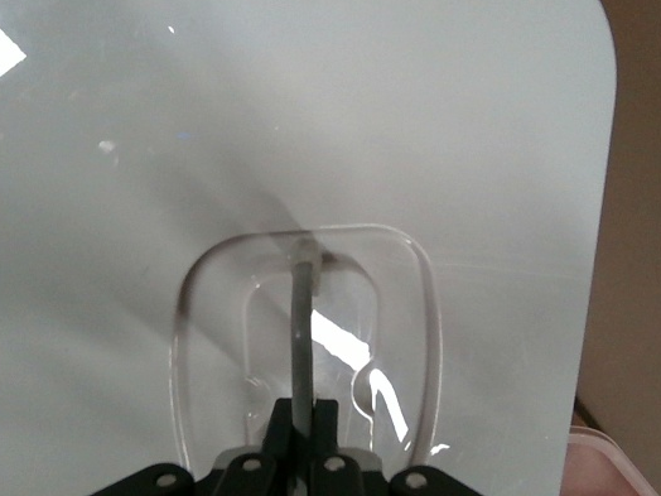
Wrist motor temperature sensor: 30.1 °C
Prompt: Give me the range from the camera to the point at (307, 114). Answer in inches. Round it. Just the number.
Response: 7

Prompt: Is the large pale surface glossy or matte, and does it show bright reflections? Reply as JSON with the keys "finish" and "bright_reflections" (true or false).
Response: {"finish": "glossy", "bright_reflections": true}

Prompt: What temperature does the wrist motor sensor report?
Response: The wrist motor sensor reports 30.1 °C.

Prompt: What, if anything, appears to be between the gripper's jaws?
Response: A slim, upright grey bar appears to be between the jaws.

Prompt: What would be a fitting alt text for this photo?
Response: A black gripper reaches over a glossy pale surface with a clear, rounded-square shape on it.

